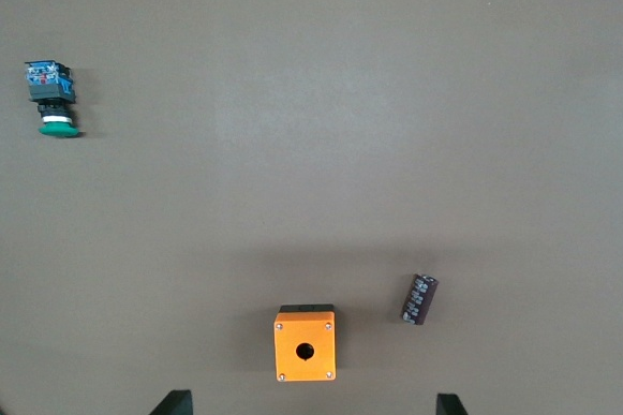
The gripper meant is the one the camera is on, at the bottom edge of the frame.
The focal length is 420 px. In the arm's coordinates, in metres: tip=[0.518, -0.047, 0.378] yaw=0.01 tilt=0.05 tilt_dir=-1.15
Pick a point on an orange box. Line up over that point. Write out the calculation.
Orange box: at (303, 326)
Going straight down, the gripper lands at: (328, 250)
Gap right in the image ≈ -0.030 m
Gap up in the image ≈ -0.083 m
Image right, in the arm's axes = (cos(yaw), sin(yaw)) = (cos(0.01), sin(0.01)) = (1.000, 0.010)
Image up, in the arm's axes = (-sin(yaw), cos(yaw)) = (-0.010, 1.000)
Move = gap right · image right + gap up · image up = -0.030 · (1.000, 0.010) + (-0.083) · (-0.010, 1.000) = (-0.029, -0.083) m
New position = tip + move = (0.518, -0.047) + (-0.029, -0.083) = (0.489, -0.130) m
Length of the move = √((-0.029)² + (-0.083)²) = 0.088 m
Lined up before moving (within 0.02 m)? 0.088 ≥ 0.02, so no
